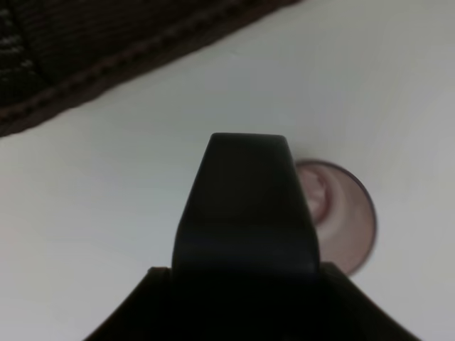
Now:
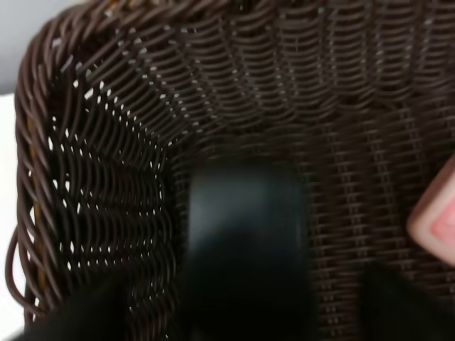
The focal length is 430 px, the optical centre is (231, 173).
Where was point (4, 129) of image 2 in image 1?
out of view
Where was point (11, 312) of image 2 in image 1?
out of view
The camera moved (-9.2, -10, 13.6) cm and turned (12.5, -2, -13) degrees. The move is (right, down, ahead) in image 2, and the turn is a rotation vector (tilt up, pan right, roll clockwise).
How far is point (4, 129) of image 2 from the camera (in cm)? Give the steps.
In image 1: out of view, so can't triangulate
Depth ~ 27.3 cm
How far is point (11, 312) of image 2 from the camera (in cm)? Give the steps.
In image 1: out of view, so can't triangulate
Depth ~ 25.1 cm
